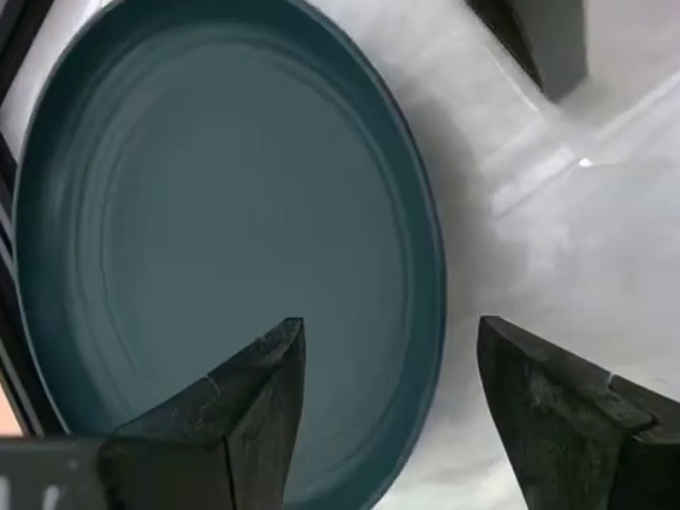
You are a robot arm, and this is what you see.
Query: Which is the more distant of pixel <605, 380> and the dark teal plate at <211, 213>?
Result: The dark teal plate at <211, 213>.
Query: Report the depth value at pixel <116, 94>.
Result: The camera is 19.4 cm from pixel <116, 94>.
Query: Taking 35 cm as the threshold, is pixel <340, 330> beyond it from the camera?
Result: Nope
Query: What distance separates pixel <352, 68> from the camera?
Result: Estimated at 13.7 cm.
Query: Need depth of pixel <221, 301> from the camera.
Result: 18.5 cm, roughly.
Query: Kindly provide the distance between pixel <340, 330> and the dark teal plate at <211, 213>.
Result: Somewhere around 7.1 cm.
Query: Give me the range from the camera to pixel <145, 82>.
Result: 18.8 cm or so.
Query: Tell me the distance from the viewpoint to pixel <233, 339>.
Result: Approximately 18.2 cm.
